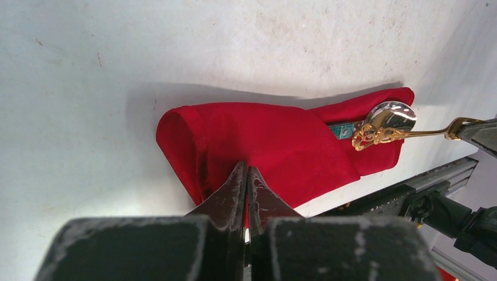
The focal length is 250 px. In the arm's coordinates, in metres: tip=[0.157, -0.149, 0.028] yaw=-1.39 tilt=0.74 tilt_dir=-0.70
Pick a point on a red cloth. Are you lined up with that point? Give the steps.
Red cloth: at (213, 134)
Going straight down, the gripper lands at: (227, 156)
Gap right in the image ≈ -0.020 m
Gap up in the image ≈ 0.028 m
Image right, in the arm's axes = (cos(yaw), sin(yaw)) = (cos(-1.39), sin(-1.39)) = (0.180, -0.984)
Image up, in the arm's axes = (-sin(yaw), cos(yaw)) = (0.984, 0.180)
Move = gap right * image right + gap up * image up = -0.020 * (0.180, -0.984) + 0.028 * (0.984, 0.180) = (0.024, 0.025) m
Target = tip + move = (0.157, -0.149) + (0.024, 0.025) = (0.181, -0.124) m
Distance to move = sqrt(0.024^2 + 0.025^2) = 0.035 m
Lined up (within 0.02 m)? 0.035 >= 0.02, so no
